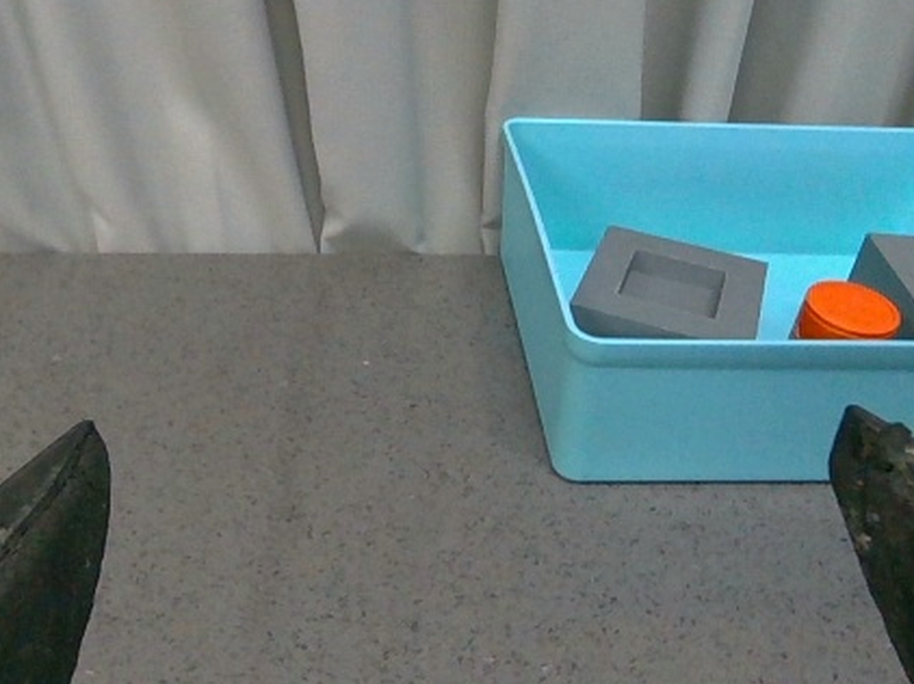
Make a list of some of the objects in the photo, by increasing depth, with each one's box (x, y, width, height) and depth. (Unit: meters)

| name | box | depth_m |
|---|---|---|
| orange cylinder | [793, 281, 108, 59] | 0.454 |
| gray block square recess | [572, 227, 195, 113] | 0.470 |

